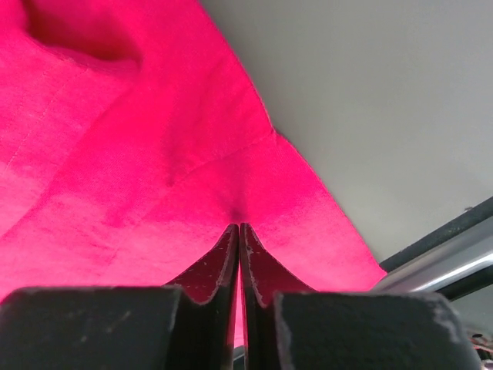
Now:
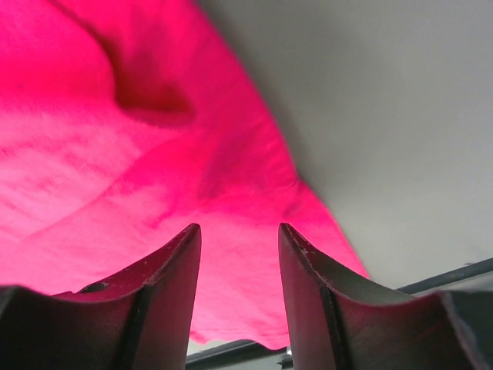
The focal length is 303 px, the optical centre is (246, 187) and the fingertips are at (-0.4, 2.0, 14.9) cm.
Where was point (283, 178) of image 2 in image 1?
[255, 128]
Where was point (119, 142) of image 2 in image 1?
[54, 116]
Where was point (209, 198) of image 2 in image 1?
[175, 173]
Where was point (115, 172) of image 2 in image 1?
[57, 159]
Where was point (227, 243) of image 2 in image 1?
[205, 231]
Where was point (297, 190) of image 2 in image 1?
[274, 141]
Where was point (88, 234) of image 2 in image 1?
[40, 250]
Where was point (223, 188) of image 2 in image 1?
[189, 156]
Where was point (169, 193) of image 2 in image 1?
[126, 176]
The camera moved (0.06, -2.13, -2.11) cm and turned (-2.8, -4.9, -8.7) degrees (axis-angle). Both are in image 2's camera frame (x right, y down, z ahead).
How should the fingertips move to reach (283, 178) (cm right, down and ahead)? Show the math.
Same point in image 1: (255, 128)
Lens distortion: small
With the camera's turn undone = (255, 128) rotated by (2.8, 4.9, 8.7) degrees = (291, 116)
Shift in y = 116 - 178 = -62 px
Pixels from centre = 116 - 187 = -71 px
Depth = (focal length * move down - pixels from centre * move ahead) / shift = (303 * (-2.13) - (-71) * (-2.11)) / (-62) = (-645.39 - 149.81) / (-62) = -795.2 / (-62) = 12.8 cm
Right of the camera = (x - centre x) * depth / focal length = (283 - 246) * 12.8 / 303 = 1.6 cm
Down from the camera = (y - centre y) * depth / focal length = (178 - 187) * 12.8 / 303 = -0.4 cm
Offset = (right, down, depth) - fingertips = (1.6, -0.4, 12.8) - (-0.4, 2.0, 14.9) = (2.0, -2.4, -2.1) cm
Between the fingers? no
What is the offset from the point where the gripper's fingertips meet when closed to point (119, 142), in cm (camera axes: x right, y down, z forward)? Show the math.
Same point in image 1: (54, 116)
Lens distortion: small
With the camera's turn undone = (54, 116) rotated by (2.8, 4.9, 8.7) degrees = (99, 78)
Shift in y = 78 - 142 = -64 px
Pixels from centre = 78 - 187 = -109 px
Depth = (focal length * move down - pixels from centre * move ahead) / shift = (303 * (-2.13) - (-109) * (-2.11)) / (-64) = (-645.39 - 229.99) / (-64) = -875.38 / (-64) = 13.7 cm
Right of the camera = (x - centre x) * depth / focal length = (119 - 246) * 13.7 / 303 = -5.7 cm
Down from the camera = (y - centre y) * depth / focal length = (142 - 187) * 13.7 / 303 = -2.0 cm
Offset = (right, down, depth) - fingertips = (-5.7, -2.0, 13.7) - (-0.4, 2.0, 14.9) = (-5.3, -4.0, -1.2) cm
Between the fingers? no
